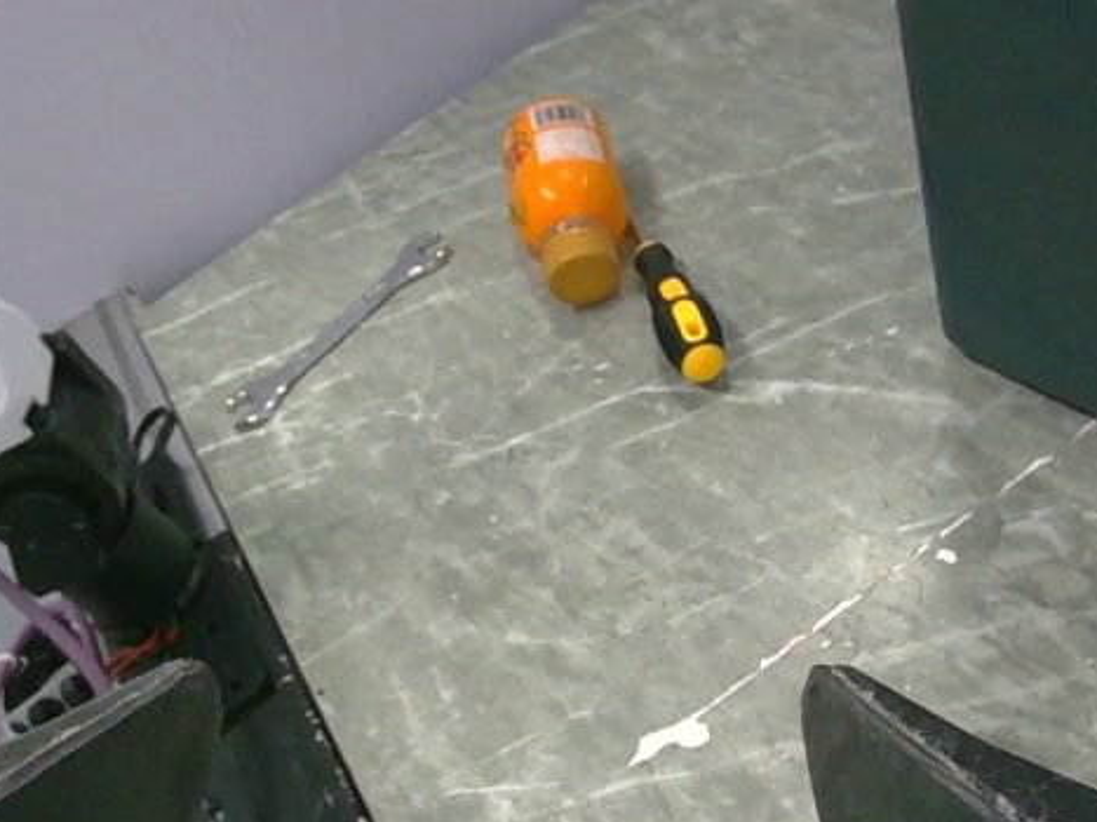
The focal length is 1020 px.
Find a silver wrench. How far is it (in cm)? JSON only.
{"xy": [334, 332], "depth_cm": 62.1}
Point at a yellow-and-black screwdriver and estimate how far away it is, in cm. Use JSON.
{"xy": [682, 313], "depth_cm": 49.1}
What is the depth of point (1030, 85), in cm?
31.5
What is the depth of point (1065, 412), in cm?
42.8
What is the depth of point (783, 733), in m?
0.39
